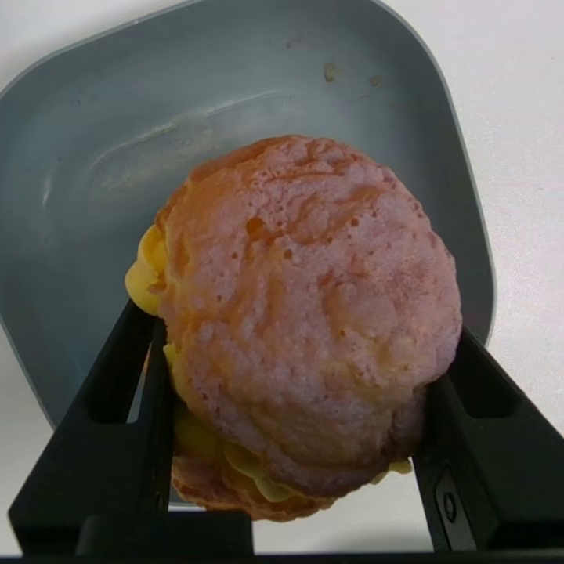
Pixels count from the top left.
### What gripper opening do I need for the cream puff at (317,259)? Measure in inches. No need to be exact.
2

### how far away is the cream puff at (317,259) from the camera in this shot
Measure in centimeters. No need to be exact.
9

